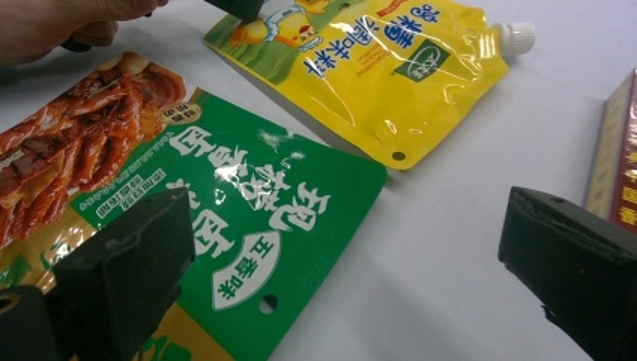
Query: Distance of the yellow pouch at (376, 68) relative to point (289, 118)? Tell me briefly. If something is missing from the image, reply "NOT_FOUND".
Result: Measured point to point, point (289, 118) and the yellow pouch at (376, 68) are 6.4 centimeters apart.
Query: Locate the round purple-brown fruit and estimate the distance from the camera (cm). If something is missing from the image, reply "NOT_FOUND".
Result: NOT_FOUND
